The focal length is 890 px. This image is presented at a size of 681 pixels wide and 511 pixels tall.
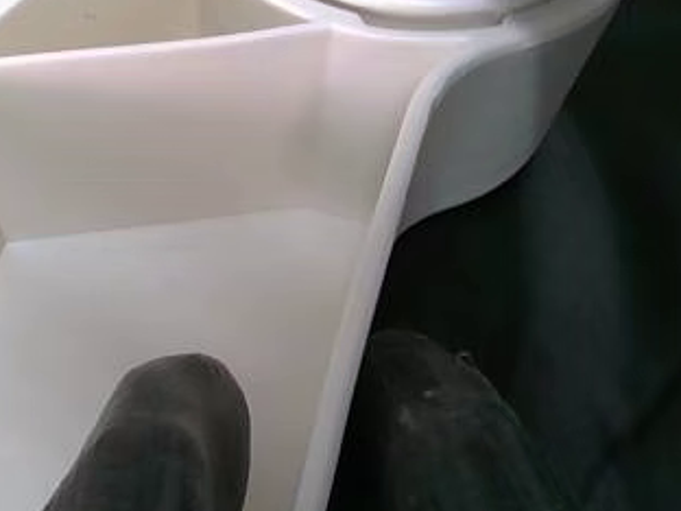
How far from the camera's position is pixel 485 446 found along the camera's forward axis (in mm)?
71

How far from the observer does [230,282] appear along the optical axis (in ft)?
0.458

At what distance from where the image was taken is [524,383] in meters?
0.129

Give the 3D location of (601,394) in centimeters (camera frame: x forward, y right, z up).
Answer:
(12.9, 3.6, -2.0)

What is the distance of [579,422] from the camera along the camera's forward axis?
12.6cm

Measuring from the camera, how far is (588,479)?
12.1 cm

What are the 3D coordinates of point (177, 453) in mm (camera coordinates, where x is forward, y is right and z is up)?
(67, -13, -15)

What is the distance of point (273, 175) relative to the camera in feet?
0.466

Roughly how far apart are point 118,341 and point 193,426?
66 mm

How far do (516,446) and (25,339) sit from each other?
8.8 cm

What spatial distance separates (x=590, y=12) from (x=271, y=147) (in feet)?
0.162

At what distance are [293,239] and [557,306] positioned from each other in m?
0.041

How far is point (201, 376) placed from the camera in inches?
3.31

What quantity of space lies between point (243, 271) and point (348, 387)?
0.199 feet

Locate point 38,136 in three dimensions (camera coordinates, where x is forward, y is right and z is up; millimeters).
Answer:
(128, -45, 18)

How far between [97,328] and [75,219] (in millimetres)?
20

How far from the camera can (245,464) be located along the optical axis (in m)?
0.088

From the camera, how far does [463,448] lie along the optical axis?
70 mm
